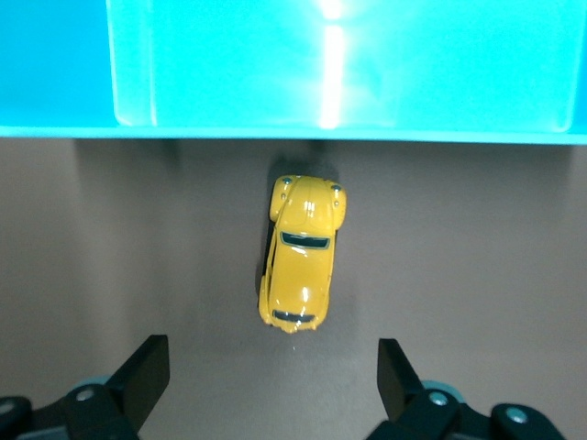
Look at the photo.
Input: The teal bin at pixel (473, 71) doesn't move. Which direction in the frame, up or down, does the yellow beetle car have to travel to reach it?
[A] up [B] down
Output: A
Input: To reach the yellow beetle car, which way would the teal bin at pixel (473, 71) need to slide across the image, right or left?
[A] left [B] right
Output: A
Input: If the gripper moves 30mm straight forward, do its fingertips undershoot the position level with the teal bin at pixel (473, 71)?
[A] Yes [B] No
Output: A
